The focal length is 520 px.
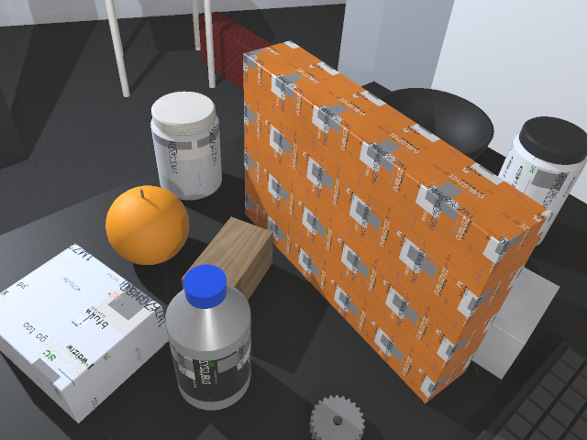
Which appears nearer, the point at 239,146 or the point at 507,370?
the point at 507,370

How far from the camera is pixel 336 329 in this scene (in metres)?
0.497

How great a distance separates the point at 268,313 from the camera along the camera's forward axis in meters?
0.506

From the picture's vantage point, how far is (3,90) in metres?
2.245

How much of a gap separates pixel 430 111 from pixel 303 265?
34.5cm

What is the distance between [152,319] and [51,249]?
18.5 centimetres

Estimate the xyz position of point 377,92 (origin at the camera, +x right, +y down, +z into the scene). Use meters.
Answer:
(0.134, -0.204, 0.824)

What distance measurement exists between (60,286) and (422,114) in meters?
0.530

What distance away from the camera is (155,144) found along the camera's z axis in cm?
57.3

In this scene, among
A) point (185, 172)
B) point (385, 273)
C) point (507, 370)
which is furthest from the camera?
point (185, 172)

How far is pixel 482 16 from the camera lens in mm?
862

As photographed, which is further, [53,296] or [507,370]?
[507,370]

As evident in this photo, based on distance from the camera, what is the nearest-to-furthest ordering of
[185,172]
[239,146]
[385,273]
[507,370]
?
[385,273]
[507,370]
[185,172]
[239,146]

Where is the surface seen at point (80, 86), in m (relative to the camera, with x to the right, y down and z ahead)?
(-0.951, -0.595, 2.302)

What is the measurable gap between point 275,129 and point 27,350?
275mm

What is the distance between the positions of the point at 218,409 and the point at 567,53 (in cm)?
72.1

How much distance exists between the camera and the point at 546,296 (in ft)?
1.524

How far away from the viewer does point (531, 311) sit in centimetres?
45.2

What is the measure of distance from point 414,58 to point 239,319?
4.779 ft

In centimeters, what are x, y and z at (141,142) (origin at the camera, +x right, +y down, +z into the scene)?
(-59.8, -30.5, 203.1)

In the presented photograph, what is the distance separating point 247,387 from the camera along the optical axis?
446mm

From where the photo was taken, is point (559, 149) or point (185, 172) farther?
point (185, 172)

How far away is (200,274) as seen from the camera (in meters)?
0.367
